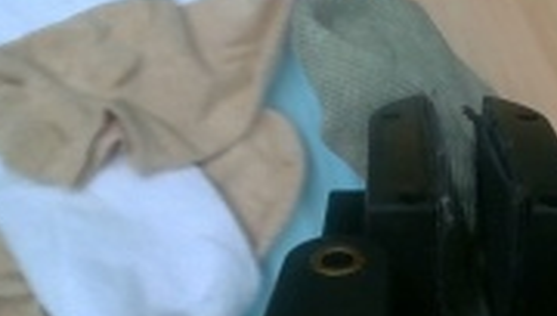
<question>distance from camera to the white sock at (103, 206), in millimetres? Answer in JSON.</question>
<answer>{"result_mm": 302}</answer>
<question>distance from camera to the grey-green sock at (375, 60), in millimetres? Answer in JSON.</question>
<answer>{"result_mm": 117}</answer>
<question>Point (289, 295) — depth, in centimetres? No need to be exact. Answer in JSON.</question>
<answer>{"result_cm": 7}</answer>
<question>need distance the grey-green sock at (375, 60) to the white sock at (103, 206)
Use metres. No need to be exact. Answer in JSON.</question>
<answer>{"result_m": 0.21}</answer>
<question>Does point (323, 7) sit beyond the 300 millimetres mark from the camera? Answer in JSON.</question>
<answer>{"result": false}</answer>
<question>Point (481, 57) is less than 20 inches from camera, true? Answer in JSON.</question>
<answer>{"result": true}</answer>
